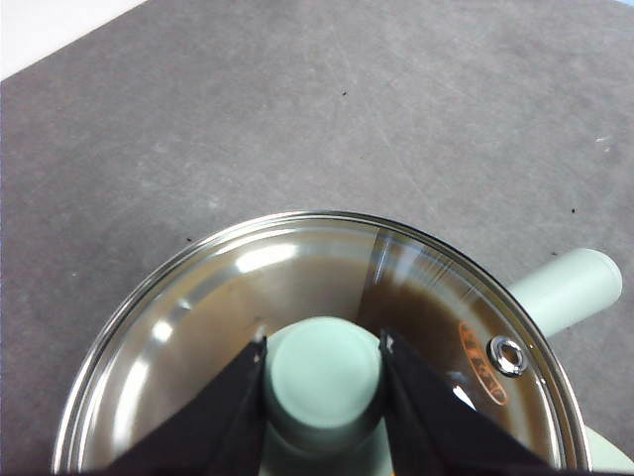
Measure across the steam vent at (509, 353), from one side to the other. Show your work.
True size ≈ 1.1 cm
Edge pixels: (496, 367), (517, 345)
Apparent size = sqrt((517 - 496)^2 + (367 - 345)^2) = 30 px
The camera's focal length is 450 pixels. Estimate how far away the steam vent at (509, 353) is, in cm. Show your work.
Distance from the camera = focal length * true size / apparent size = 450 * 1.1 / 30 = 16.5 cm
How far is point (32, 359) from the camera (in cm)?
30.3
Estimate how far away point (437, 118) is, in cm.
45.2
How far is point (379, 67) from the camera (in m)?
0.494
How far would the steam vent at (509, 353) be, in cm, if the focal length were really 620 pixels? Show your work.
Distance from the camera = focal length * true size / apparent size = 620 * 1.1 / 30 = 22.7 cm
